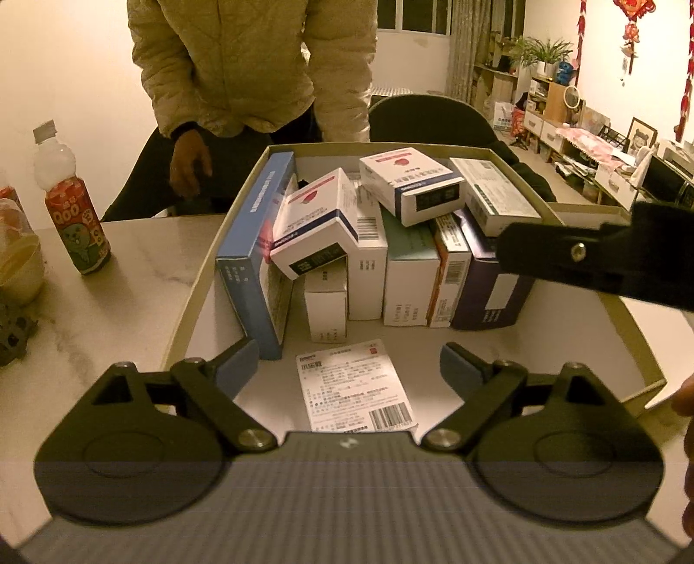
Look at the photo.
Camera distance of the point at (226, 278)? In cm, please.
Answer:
19.1
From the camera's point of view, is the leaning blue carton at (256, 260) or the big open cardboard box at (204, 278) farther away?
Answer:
leaning blue carton
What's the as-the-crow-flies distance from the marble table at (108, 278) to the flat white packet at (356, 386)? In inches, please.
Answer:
13.0
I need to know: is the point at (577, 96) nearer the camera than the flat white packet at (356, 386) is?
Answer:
nope
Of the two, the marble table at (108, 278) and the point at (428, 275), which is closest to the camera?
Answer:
point at (428, 275)
